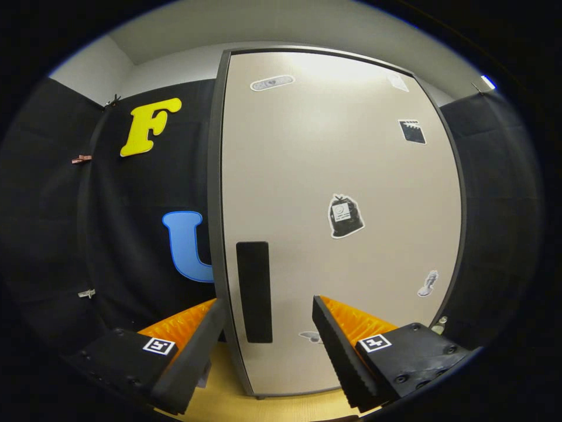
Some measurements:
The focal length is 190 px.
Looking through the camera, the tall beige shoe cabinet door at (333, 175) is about 19.5cm away.
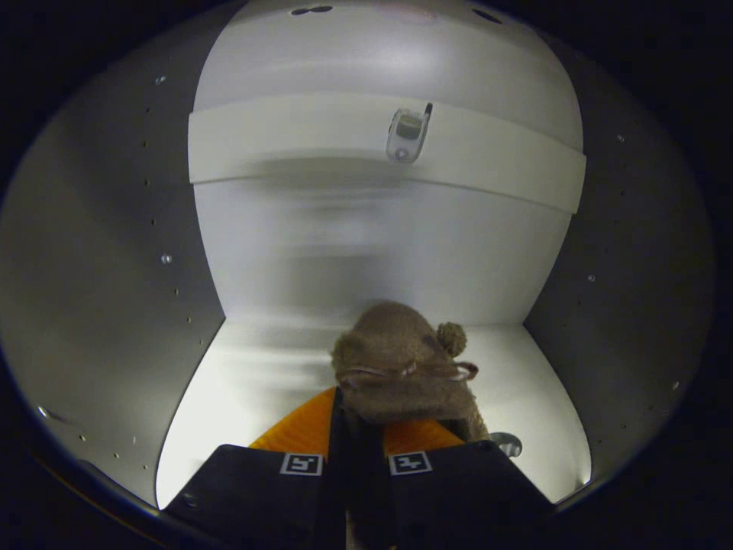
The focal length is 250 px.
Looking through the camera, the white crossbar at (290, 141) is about 13.9cm away.
